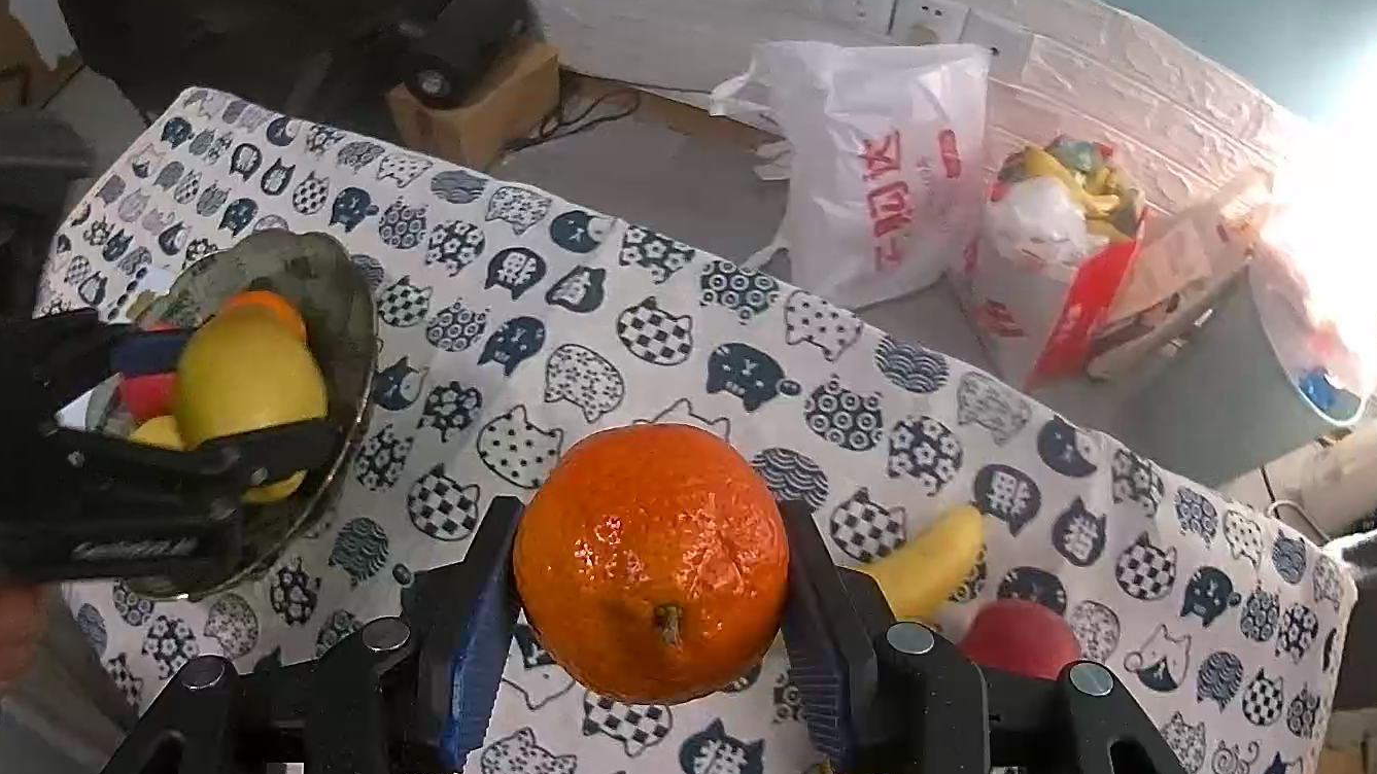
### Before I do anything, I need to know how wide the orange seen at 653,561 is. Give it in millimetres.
Roughly 43 millimetres.

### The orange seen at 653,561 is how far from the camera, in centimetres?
Around 8.8 centimetres.

